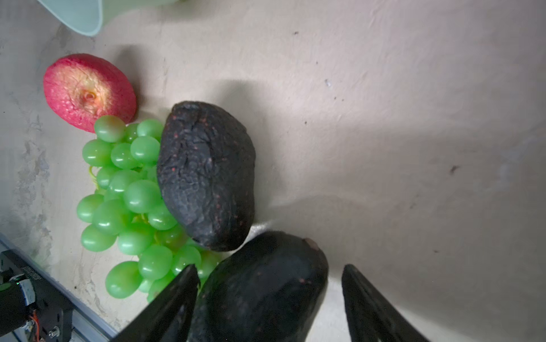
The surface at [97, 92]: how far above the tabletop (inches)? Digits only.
1.3
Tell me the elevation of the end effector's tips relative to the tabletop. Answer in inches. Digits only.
1.5
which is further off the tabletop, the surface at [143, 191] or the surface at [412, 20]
surface at [143, 191]
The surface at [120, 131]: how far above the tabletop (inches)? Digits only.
1.2
